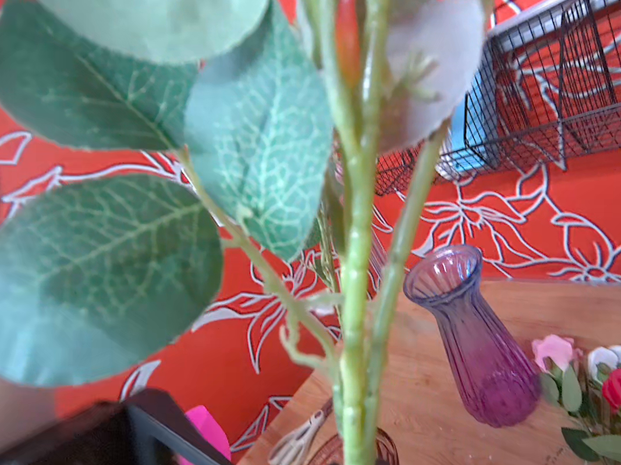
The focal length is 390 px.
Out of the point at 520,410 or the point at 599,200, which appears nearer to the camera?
the point at 520,410

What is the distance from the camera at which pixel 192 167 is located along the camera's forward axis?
0.282ft

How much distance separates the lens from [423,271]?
48.3 cm

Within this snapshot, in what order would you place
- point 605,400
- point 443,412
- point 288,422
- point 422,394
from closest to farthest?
point 605,400, point 443,412, point 422,394, point 288,422

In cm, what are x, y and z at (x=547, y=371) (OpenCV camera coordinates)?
(31.3, 17.2, 47.1)

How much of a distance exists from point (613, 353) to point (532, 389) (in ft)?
0.34

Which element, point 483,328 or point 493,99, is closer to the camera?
point 483,328

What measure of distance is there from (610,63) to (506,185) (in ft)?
0.76

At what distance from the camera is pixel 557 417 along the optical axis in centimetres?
44.3

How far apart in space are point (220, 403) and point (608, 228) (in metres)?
0.76

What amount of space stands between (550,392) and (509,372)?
0.06m

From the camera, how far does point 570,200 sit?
0.57 m

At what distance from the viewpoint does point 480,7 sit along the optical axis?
69 millimetres

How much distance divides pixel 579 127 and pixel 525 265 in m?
0.28

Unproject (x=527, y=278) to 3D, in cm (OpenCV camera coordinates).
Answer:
(41.6, 8.3, 69.8)

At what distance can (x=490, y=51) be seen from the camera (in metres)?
0.49

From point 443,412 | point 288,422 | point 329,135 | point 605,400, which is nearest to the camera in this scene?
point 329,135

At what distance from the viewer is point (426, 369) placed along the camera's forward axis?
2.124ft

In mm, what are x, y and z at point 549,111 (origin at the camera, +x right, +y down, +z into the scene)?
(335, -159, 519)

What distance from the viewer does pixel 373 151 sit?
0.07 metres

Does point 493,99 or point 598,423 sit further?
point 493,99

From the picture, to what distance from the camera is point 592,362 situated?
0.44m

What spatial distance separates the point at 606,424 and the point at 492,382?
122 mm
